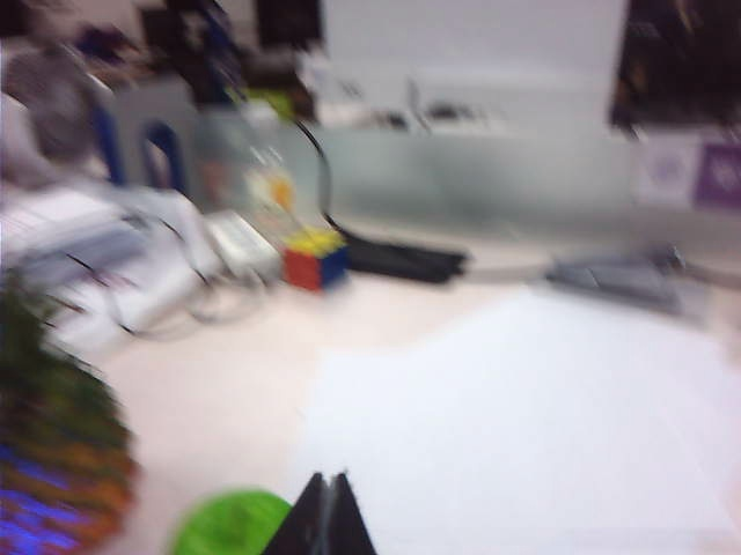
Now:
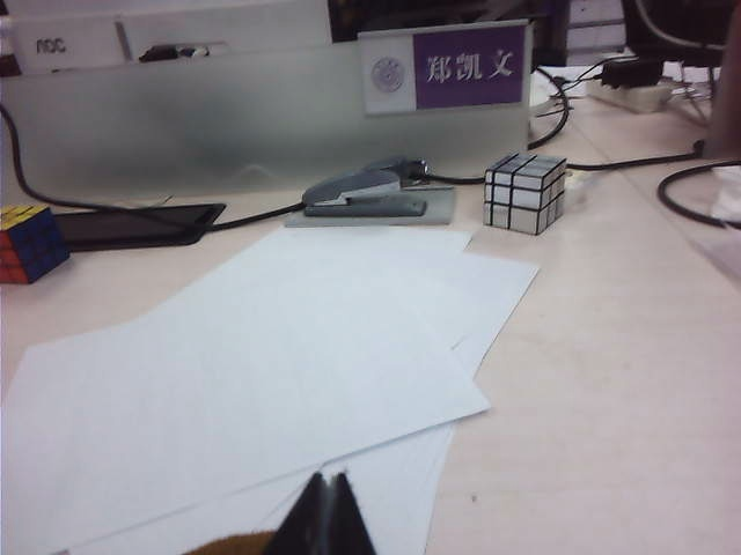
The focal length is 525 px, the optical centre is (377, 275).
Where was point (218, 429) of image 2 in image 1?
[482, 482]
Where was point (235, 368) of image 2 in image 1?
[492, 427]
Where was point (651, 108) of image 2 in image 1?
out of view
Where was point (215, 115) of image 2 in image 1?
[483, 174]
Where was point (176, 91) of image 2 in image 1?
[455, 150]
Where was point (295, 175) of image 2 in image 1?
[542, 238]
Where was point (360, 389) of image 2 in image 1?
[611, 487]
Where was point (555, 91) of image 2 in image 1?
out of view
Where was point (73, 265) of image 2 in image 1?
[349, 283]
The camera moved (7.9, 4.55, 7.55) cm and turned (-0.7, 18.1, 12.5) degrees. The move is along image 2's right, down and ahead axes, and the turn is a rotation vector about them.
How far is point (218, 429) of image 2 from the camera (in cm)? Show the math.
Same point in image 1: (482, 482)
Lens distortion: small
Without the rotation = (482, 482) rotated by (0.7, -18.1, -12.5) degrees = (356, 461)
Parallax in x = 356 - 218 = 138 px
Pixels from centre = 356 - 377 = -21 px
Depth = (focal length * move right - pixels from centre * move ahead) / parallax = (525 * 7.9 - (-21) * 7.55) / 138 = (4147.5 - (-158.55)) / 138 = 4306.05 / 138 = 31.2 cm
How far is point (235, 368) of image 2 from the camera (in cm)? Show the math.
Same point in image 1: (492, 427)
Lens distortion: small
Without the rotation = (492, 427) rotated by (0.7, -18.1, -12.5) degrees = (354, 406)
Parallax in x = 354 - 235 = 119 px
Pixels from centre = 354 - 377 = -23 px
Depth = (focal length * move right - pixels from centre * move ahead) / parallax = (525 * 7.9 - (-23) * 7.55) / 119 = (4147.5 - (-173.65)) / 119 = 4321.15 / 119 = 36.3 cm
